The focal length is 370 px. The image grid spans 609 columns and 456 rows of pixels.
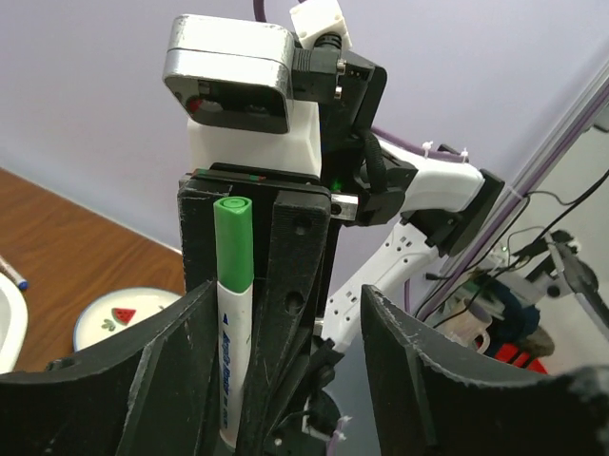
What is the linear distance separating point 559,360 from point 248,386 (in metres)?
2.99

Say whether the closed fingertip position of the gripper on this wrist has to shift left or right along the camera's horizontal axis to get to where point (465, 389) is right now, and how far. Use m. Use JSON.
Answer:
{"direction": "right", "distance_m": 0.031}

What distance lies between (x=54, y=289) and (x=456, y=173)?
575 millimetres

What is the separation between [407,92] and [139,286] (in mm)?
578

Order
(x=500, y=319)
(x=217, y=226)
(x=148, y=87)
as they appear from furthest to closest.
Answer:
(x=500, y=319) > (x=148, y=87) > (x=217, y=226)

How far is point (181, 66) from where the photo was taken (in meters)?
0.12

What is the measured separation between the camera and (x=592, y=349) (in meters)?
2.30

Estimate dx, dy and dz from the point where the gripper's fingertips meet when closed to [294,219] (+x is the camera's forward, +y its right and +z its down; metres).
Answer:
(-0.003, 0.002, -0.029)

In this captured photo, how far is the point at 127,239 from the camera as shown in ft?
2.35

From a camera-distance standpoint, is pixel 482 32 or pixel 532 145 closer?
pixel 482 32

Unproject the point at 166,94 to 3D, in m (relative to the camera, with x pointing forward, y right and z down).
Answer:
(0.704, -0.274, -0.261)

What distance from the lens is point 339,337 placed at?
49.1cm

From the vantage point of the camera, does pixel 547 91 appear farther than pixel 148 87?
No

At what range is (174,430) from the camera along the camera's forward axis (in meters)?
0.10

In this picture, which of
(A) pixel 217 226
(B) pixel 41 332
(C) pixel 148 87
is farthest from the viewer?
(C) pixel 148 87

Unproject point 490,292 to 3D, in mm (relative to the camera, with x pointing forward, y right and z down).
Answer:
(1310, 639, 217)

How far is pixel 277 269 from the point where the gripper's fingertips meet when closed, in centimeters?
1.1

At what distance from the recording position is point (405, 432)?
0.281 ft

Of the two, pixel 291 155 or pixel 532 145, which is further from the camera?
pixel 532 145

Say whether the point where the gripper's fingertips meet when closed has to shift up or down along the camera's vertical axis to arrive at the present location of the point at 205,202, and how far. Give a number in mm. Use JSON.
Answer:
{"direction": "up", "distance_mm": 36}

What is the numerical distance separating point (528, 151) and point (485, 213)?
0.31m

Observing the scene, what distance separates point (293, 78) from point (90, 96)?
753mm

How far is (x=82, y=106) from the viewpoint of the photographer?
0.72 metres

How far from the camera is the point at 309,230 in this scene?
0.15 metres

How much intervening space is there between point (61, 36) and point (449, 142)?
29.27 inches

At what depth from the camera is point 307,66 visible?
12.6 centimetres

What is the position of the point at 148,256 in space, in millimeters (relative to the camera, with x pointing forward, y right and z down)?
(705, -309, 49)
